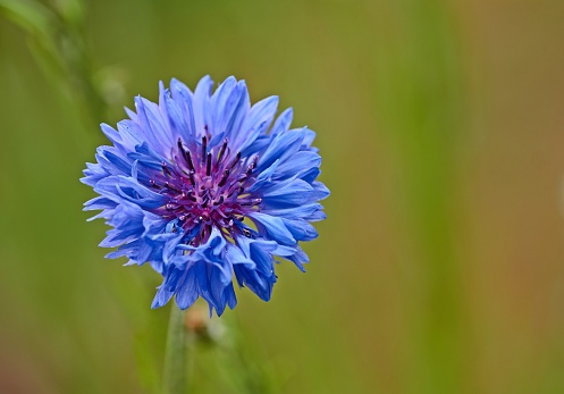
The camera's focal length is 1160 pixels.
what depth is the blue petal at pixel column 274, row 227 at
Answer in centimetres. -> The depth is 17.8 centimetres.
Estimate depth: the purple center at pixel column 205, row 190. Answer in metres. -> The depth is 0.186 metres.
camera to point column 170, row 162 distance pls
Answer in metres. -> Its depth is about 0.188 metres.
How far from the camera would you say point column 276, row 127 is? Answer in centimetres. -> Approximately 19.1 centimetres.
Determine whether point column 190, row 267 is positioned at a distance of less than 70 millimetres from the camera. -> no
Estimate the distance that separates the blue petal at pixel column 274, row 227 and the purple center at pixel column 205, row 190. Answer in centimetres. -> Around 1.5 centimetres.
